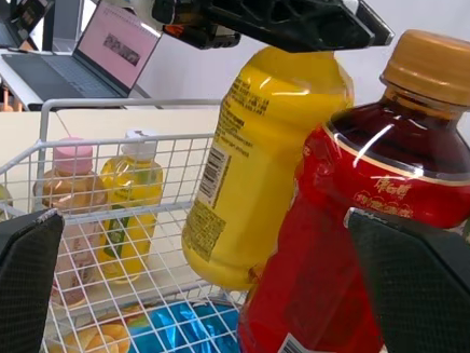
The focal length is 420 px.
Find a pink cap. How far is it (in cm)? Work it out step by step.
Location: (79, 164)
Endpoints: (54, 155), (93, 155)
Apparent span = 93 - 54 = 39 px
Real span ≈ 2.9 cm
Distance from the camera = focal length * real span / apparent span = 420 * 2.9 / 39 = 31.2 cm
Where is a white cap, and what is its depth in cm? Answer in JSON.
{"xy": [138, 150], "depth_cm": 36.3}
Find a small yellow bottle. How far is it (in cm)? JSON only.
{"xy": [132, 175], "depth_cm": 37.3}
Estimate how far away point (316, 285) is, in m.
0.16
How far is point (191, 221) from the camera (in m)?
0.26
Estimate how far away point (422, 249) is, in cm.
7.5
